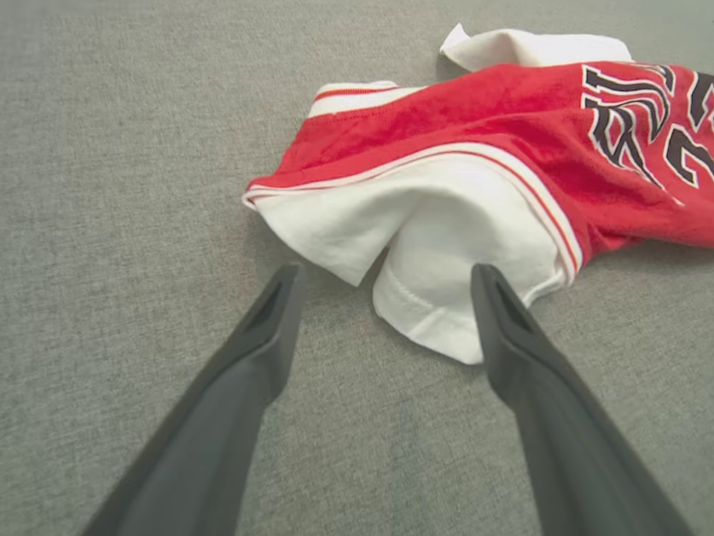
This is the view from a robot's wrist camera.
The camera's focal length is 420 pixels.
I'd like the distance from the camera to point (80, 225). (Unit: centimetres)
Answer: 16
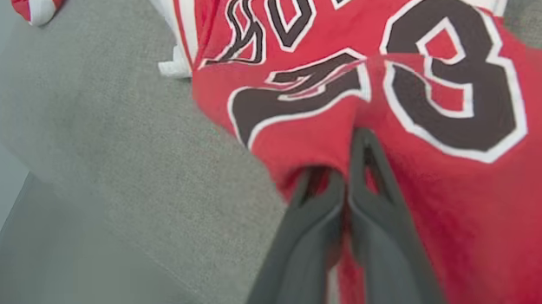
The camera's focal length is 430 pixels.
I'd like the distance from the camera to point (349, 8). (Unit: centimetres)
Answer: 19
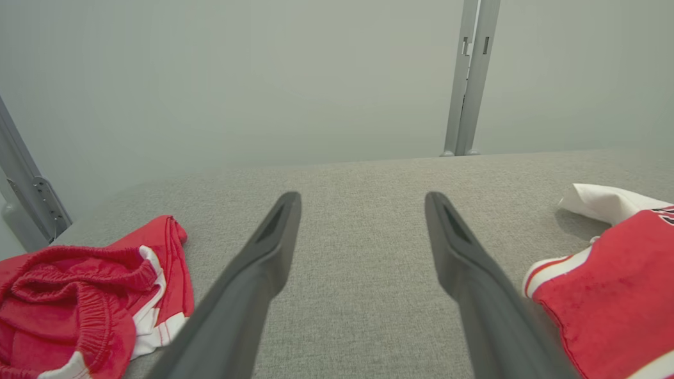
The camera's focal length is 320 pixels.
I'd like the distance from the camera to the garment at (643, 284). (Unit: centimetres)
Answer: 18
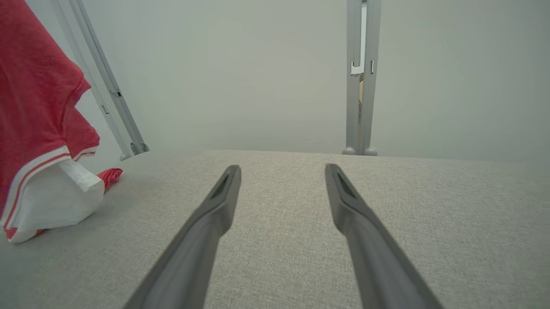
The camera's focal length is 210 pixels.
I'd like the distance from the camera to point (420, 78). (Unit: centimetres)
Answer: 54
